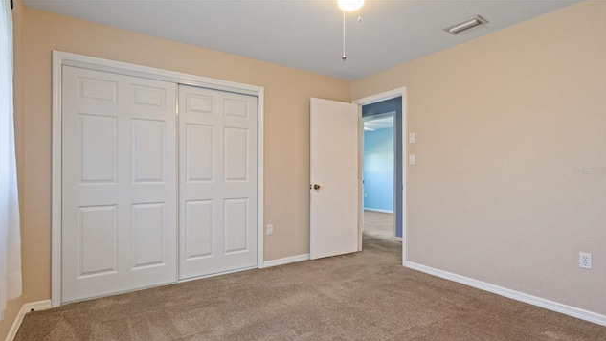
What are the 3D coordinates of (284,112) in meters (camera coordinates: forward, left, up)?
(3.80, 0.22, 0.69)

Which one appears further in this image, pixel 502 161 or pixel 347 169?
pixel 347 169

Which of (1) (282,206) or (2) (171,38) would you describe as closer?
(2) (171,38)

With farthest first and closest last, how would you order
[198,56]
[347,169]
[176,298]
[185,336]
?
[347,169] > [198,56] > [176,298] > [185,336]

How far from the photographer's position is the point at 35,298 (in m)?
2.48

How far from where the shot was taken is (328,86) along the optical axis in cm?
423

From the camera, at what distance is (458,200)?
3.18 meters

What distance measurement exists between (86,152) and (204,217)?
1201 millimetres

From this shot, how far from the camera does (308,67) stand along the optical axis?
3846mm

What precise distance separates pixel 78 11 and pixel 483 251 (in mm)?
4047

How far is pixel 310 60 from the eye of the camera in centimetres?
362

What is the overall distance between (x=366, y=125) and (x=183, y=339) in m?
7.33

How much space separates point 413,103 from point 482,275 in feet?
6.23

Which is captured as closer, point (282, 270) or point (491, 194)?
point (491, 194)

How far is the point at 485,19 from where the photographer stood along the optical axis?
8.61 ft

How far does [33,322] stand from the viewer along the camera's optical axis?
89.6 inches

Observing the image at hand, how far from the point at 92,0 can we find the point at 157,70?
0.73 meters

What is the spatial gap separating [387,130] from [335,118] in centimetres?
533

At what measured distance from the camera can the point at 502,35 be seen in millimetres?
2811

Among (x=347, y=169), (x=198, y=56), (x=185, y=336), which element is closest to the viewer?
(x=185, y=336)

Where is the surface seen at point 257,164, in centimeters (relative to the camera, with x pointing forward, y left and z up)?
(365, 53, 7)

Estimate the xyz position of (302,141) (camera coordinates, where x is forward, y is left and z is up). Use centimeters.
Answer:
(395, 1, 36)

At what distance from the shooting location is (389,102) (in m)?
5.35
